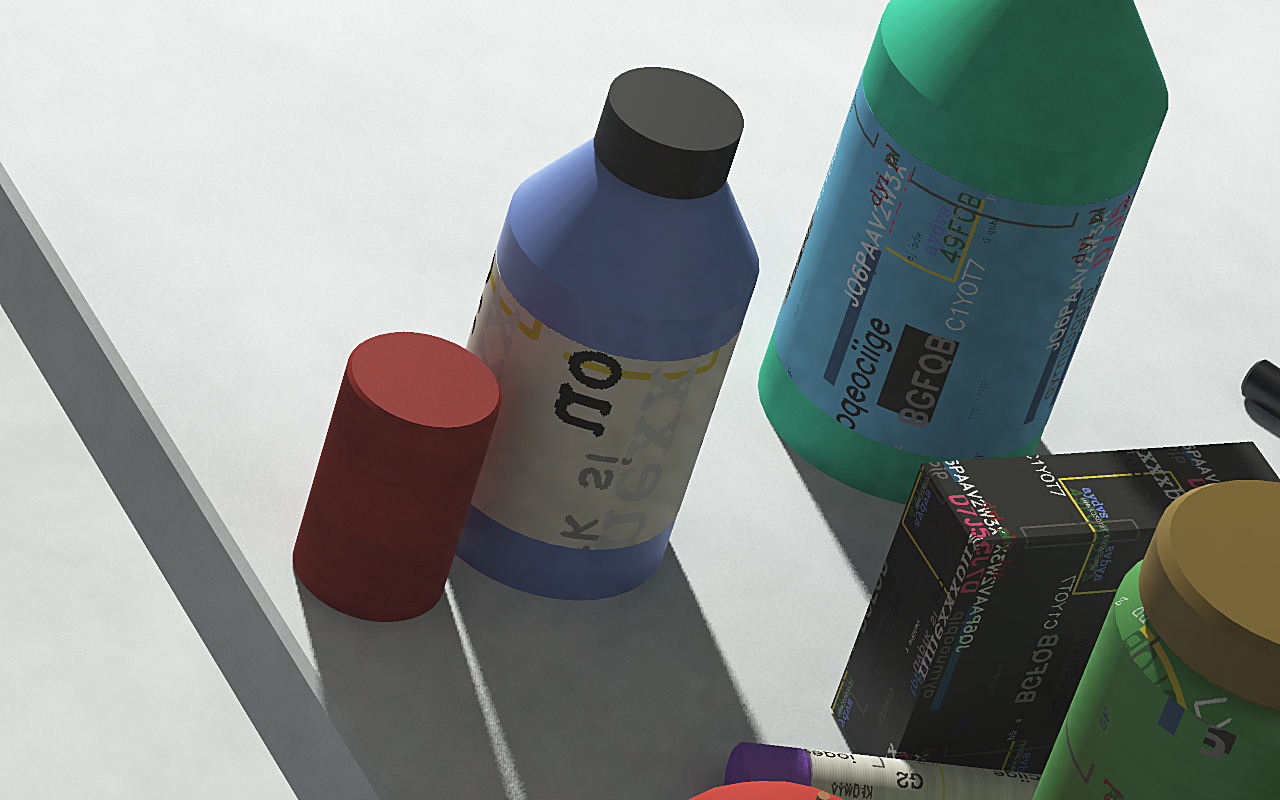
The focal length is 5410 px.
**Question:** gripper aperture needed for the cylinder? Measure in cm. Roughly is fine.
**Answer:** 3

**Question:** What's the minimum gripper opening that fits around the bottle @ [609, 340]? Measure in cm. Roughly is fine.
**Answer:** 6

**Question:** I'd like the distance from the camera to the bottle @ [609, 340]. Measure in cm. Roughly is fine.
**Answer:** 116

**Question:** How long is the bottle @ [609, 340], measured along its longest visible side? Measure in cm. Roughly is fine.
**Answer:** 12

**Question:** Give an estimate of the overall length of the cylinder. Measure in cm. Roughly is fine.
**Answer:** 6

